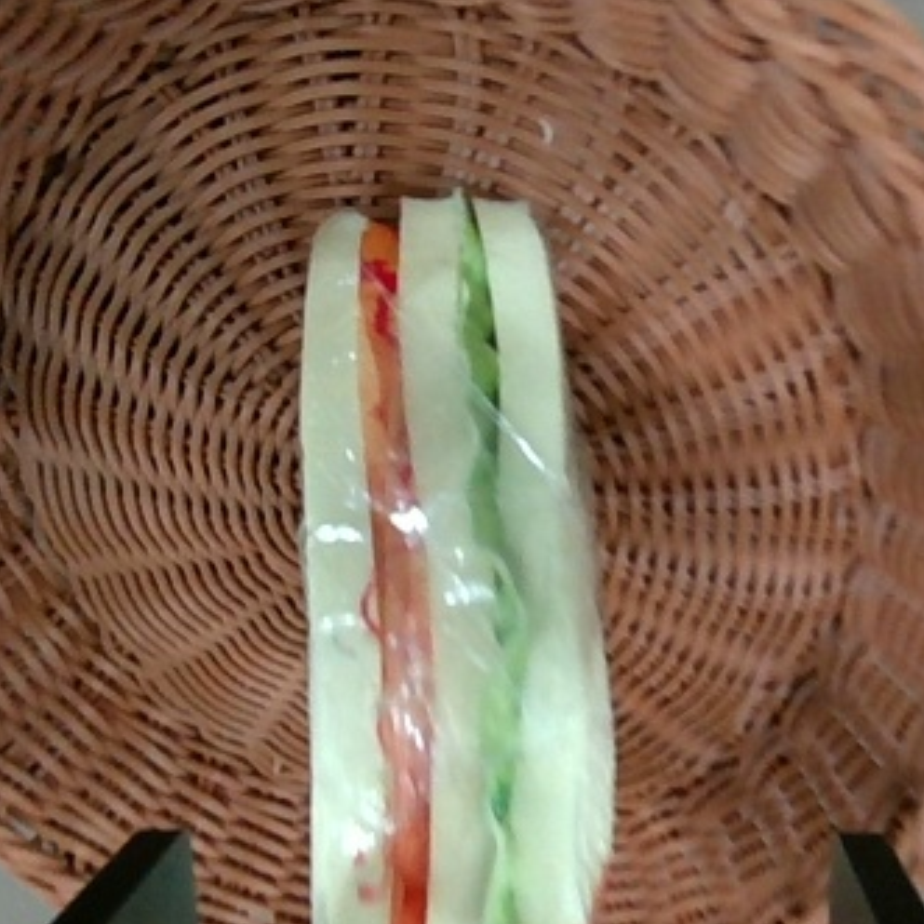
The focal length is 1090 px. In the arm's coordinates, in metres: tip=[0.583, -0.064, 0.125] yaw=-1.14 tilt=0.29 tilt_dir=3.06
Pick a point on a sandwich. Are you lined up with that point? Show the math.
Sandwich: pixel (456, 626)
Spot straight below the gripper: (559, 719)
Error right in the image ≈ -0.019 m
Error up in the image ≈ 0.016 m
Image right, in the arm's axes = (cos(yaw), sin(yaw)) = (cos(-1.14), sin(-1.14)) = (0.418, -0.909)
Image up, in the arm's axes = (-sin(yaw), cos(yaw)) = (0.909, 0.418)
Move = error right × image right + error up × image up = -0.019 × (0.418, -0.909) + 0.016 × (0.909, 0.418) = (0.007, 0.024) m
Goal = tip + move = (0.583, -0.064) + (0.007, 0.024) = (0.590, -0.040) m
Length of the move = √(0.007² + 0.024²) = 0.025 m
Lined up (within 0.02 m)? 0.025 ≥ 0.02, so no
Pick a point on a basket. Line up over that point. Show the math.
Basket: pixel (875, 372)
Spot straight below the gripper: (559, 719)
Error right in the image ≈ 0.057 m
Error up in the image ≈ 0.044 m
Image right, in the arm's axes = (cos(yaw), sin(yaw)) = (cos(-1.14), sin(-1.14)) = (0.418, -0.909)
Image up, in the arm's axes = (-sin(yaw), cos(yaw)) = (0.909, 0.418)
Move = error right × image right + error up × image up = 0.057 × (0.418, -0.909) + 0.044 × (0.909, 0.418) = (0.064, -0.033) m
Goal = tip + move = (0.583, -0.064) + (0.064, -0.033) = (0.647, -0.097) m
Length of the move = √(0.064² + (-0.033)²) = 0.072 m
Lined up before the move (within 0.02 m)? 0.072 ≥ 0.02, so no
